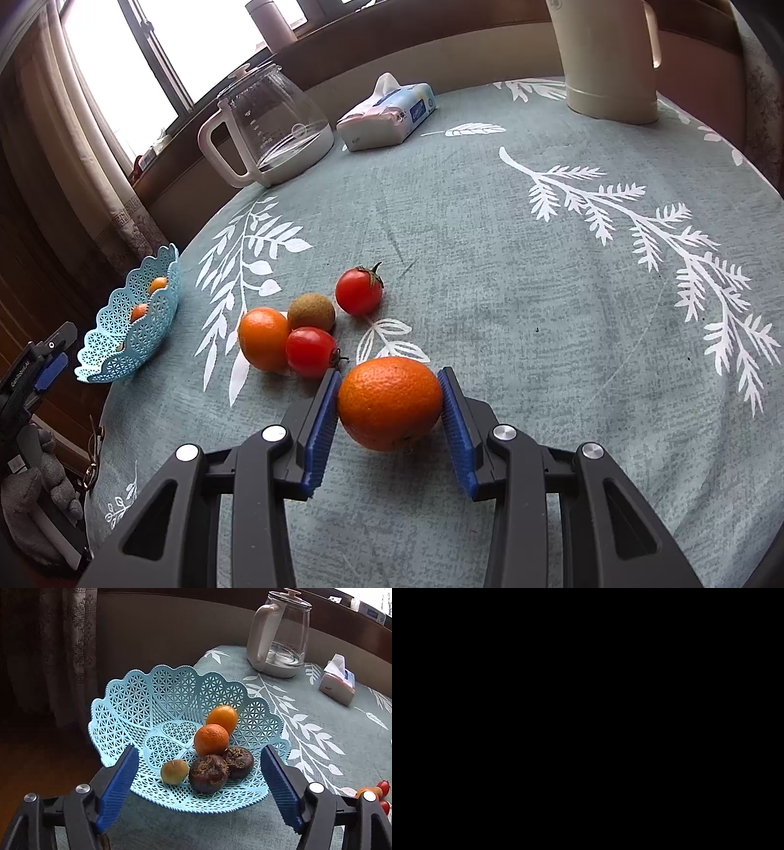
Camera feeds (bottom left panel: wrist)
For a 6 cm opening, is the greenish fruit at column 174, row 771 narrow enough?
yes
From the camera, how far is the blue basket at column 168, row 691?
29.0 cm
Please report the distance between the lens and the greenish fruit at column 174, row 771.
18.1 cm
